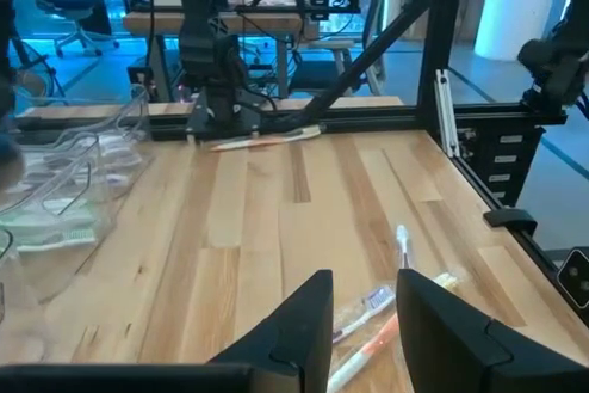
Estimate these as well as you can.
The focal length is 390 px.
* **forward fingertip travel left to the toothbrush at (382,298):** 22.5 centimetres
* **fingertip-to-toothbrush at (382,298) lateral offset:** right: 3.4 centimetres
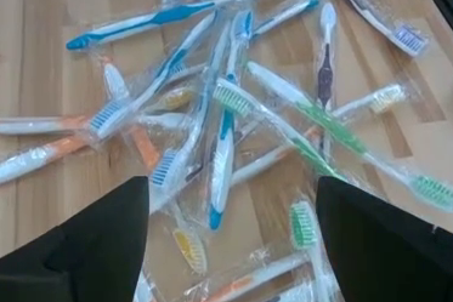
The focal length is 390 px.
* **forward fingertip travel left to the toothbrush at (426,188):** 12.9 centimetres
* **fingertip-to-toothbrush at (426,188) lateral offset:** right: 13.5 centimetres
